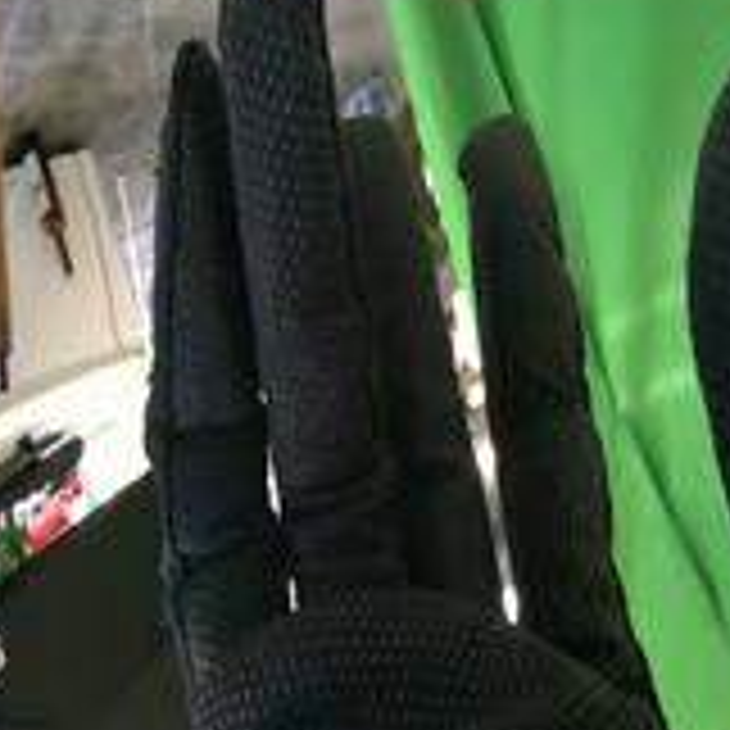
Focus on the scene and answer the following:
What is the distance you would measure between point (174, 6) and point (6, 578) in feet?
4.989

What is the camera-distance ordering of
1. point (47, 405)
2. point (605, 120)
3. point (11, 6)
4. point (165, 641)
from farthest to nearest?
point (11, 6) → point (605, 120) → point (165, 641) → point (47, 405)

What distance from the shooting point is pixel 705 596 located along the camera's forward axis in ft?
3.548

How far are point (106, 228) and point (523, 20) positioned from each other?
181.8 centimetres

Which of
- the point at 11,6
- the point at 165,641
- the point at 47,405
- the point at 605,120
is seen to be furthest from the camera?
the point at 11,6

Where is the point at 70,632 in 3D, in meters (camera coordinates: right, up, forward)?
(-0.393, -0.202, 0.723)

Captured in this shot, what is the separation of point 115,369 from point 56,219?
1.659 m

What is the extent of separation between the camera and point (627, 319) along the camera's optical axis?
1116 millimetres

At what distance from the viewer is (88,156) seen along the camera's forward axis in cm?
224.2

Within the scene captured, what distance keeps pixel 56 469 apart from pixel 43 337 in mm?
1324

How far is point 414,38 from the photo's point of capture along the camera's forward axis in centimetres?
126.5

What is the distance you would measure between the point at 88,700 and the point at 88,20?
144.8cm

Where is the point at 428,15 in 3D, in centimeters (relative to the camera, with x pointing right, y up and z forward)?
(15.7, 48.0, 123.8)

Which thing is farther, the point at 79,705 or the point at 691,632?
the point at 691,632

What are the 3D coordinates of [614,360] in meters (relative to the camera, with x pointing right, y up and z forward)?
(0.583, 0.006, 1.145)

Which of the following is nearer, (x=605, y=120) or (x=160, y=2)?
(x=605, y=120)

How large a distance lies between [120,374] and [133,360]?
0.019 metres

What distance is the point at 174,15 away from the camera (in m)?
1.943

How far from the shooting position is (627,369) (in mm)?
1128

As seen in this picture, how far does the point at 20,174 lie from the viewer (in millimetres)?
2018

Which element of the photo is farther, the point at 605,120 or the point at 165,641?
the point at 605,120

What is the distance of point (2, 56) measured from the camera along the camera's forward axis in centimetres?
168.1

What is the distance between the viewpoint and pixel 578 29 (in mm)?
1090
